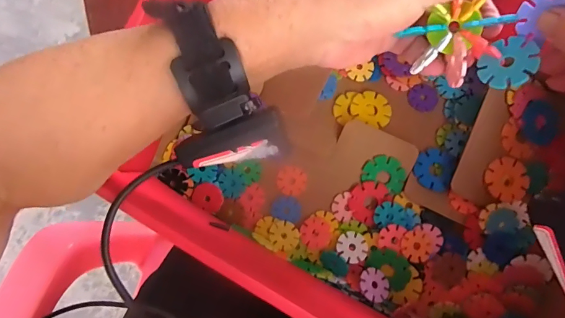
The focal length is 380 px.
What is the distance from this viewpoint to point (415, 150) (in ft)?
1.284

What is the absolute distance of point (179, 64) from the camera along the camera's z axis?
0.653 feet

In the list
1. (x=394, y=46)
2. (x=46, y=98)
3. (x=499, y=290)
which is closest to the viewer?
(x=46, y=98)

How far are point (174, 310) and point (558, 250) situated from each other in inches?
20.54

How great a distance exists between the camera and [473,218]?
37.7 cm

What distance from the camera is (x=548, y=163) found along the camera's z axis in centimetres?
38.3

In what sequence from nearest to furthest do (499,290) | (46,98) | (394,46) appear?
(46,98) → (394,46) → (499,290)

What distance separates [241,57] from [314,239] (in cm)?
23.7

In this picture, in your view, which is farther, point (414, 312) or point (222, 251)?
point (414, 312)

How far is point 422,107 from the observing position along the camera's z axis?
1.358ft

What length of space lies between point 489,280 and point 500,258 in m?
0.025

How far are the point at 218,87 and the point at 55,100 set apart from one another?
0.271 ft

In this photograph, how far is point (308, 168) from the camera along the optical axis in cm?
40.0

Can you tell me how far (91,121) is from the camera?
0.197 metres

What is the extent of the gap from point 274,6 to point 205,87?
2.16 inches

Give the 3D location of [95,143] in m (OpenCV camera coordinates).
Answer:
(-0.099, -0.008, 0.203)

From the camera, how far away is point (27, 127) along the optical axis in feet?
0.624

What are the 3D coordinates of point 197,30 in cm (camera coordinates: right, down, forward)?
(-4.3, -6.5, 19.2)

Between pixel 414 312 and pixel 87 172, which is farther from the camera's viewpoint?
pixel 414 312

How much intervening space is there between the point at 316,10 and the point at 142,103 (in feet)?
0.341

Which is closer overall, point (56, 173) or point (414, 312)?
point (56, 173)

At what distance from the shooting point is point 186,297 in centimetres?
59.5

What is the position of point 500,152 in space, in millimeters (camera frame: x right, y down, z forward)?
(215, -7, 381)
